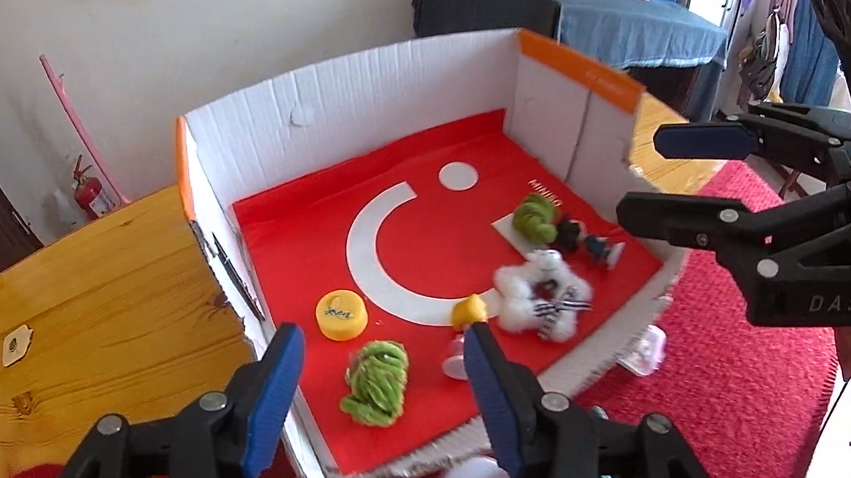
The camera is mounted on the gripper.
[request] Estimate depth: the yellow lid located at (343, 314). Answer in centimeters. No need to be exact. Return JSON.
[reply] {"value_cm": 21}
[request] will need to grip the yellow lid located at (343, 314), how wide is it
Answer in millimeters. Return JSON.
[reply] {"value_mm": 30}
